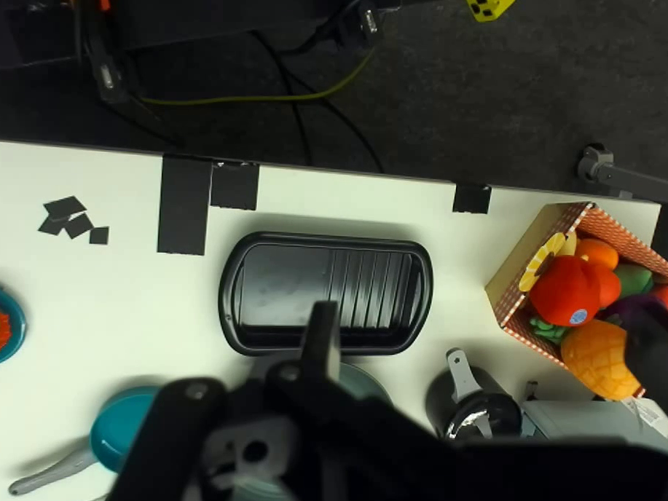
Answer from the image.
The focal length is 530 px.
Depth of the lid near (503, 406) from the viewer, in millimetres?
Approximately 659 millimetres.
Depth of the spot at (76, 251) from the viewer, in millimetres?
Approximately 606 millimetres.
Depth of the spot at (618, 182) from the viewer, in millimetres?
Approximately 1407 millimetres.
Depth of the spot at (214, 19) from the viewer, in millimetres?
Approximately 521 millimetres.
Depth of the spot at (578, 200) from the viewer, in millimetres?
Approximately 677 millimetres.
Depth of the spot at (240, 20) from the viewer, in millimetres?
Approximately 523 millimetres.
